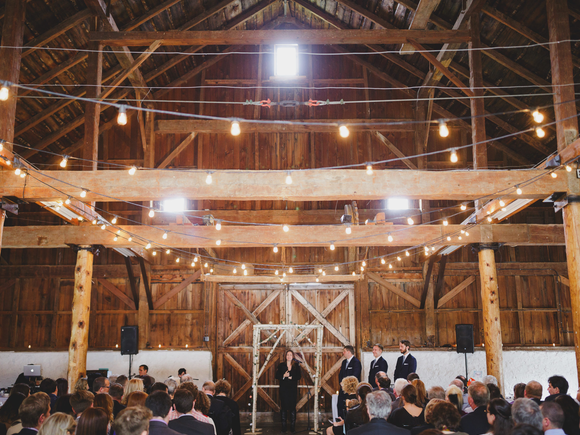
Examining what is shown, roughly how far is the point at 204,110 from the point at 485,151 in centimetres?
752

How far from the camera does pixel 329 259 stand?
13.4m

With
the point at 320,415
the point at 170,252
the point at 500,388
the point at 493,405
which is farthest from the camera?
the point at 320,415

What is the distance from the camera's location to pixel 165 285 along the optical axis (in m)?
13.3

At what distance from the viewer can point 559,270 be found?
13167 millimetres

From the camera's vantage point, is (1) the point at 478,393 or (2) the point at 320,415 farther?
(2) the point at 320,415

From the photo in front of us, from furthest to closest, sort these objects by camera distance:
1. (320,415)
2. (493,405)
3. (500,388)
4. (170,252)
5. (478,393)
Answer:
1. (320,415)
2. (170,252)
3. (500,388)
4. (478,393)
5. (493,405)

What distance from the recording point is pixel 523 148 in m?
12.7

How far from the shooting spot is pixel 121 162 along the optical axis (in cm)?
1297

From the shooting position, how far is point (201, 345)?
42.6 ft

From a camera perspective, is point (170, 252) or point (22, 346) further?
point (22, 346)

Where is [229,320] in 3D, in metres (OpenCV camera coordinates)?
(-1.59, 2.70, 13.15)

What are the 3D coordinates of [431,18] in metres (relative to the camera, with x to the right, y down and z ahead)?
(2.79, -3.91, 9.87)

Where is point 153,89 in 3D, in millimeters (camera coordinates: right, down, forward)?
(-3504, -3274, 12860)

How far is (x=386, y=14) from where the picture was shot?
1116cm

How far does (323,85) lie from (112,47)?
564 cm

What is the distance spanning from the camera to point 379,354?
9.30 metres

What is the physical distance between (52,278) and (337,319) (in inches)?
303

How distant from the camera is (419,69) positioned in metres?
12.2

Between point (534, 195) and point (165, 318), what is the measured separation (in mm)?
9640

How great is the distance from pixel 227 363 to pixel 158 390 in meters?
9.02

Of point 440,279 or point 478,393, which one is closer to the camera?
point 478,393

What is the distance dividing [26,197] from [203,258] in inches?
251
